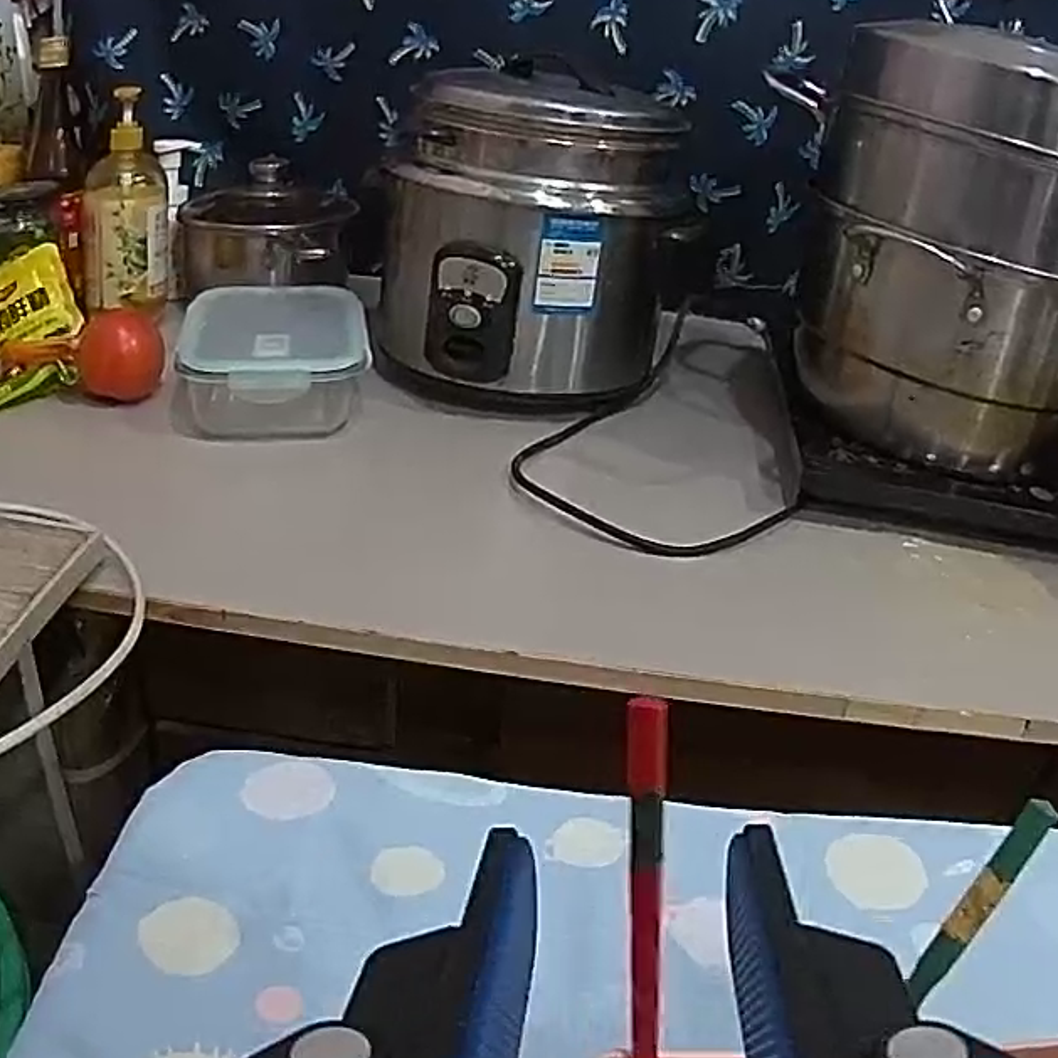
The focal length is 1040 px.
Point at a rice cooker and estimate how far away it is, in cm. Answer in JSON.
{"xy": [537, 189], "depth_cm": 73.2}
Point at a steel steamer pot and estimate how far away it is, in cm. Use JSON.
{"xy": [994, 189], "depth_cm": 63.8}
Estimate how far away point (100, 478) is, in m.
0.66
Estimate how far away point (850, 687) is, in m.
0.59
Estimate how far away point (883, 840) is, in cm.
52.4
